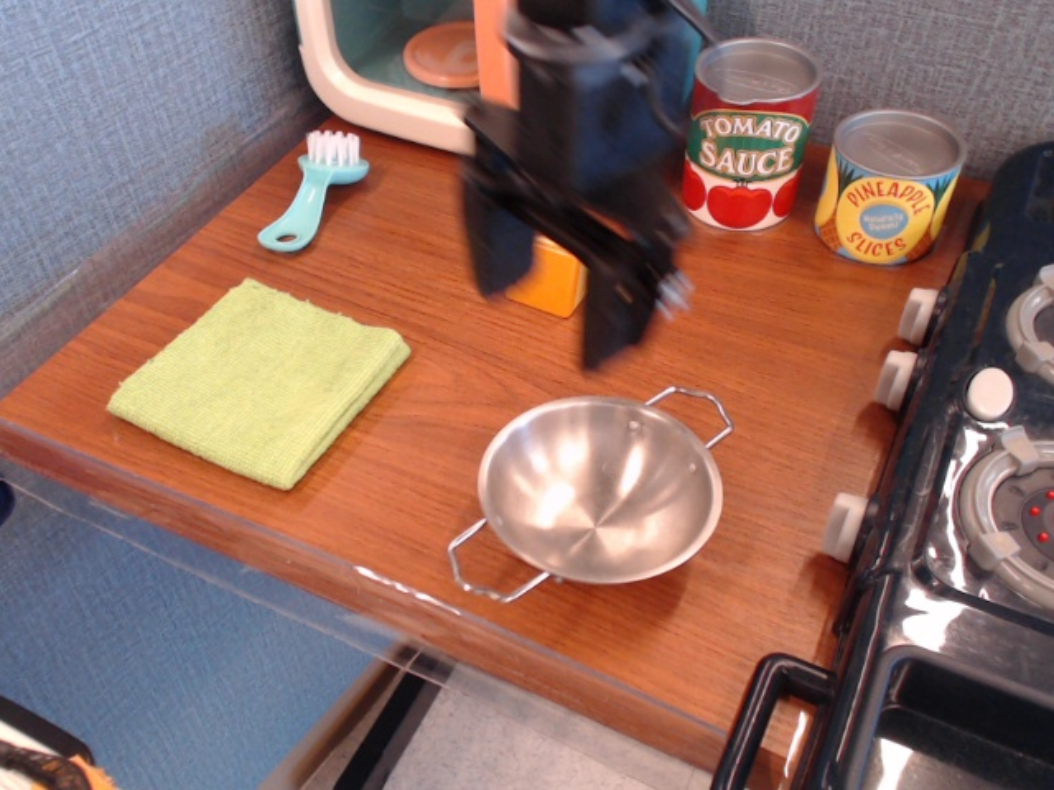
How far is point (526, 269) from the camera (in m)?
0.369
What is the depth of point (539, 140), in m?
0.300
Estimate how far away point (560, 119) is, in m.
0.287
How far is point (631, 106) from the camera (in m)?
0.295
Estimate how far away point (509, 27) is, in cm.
27.7
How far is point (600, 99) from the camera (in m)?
0.284
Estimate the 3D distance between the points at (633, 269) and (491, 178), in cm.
7.0
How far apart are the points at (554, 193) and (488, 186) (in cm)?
3.8
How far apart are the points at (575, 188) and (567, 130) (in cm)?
1.9
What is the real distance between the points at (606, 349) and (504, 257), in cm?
6.2
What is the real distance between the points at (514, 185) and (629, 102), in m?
0.056
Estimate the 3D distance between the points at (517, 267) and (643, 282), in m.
0.076
